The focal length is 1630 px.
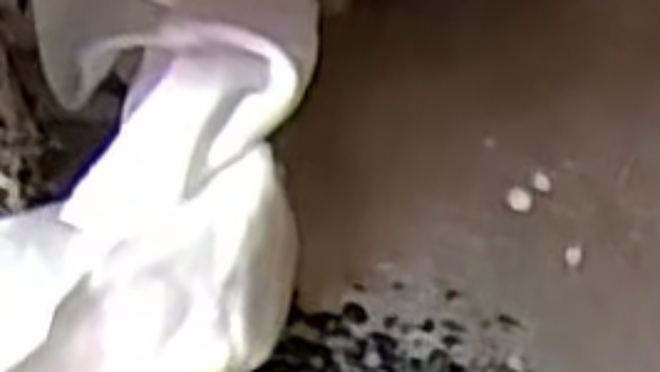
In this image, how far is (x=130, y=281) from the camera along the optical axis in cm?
25.0

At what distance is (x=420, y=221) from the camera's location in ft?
0.915

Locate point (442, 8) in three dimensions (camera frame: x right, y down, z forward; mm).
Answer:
(21, -33, 304)

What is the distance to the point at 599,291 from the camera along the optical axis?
0.264 meters

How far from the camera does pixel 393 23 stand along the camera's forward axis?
303mm

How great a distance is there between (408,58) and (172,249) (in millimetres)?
68

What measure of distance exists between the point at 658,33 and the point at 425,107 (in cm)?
4.6

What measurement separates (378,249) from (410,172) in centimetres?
1.6

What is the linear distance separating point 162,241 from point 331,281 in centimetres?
3.4

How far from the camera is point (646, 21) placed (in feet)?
0.982

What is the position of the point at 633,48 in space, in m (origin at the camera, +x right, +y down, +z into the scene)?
(0.056, -0.025, 0.295)

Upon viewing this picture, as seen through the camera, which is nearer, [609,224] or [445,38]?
[609,224]

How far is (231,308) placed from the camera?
252 mm

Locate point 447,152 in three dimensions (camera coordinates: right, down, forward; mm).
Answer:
(21, -6, 286)

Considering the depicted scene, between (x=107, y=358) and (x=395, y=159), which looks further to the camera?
(x=395, y=159)

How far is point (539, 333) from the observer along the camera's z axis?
0.262 meters

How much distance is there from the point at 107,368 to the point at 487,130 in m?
0.078

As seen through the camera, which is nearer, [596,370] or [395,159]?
[596,370]

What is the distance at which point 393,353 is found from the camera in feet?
0.869

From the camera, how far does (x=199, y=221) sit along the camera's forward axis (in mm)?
255
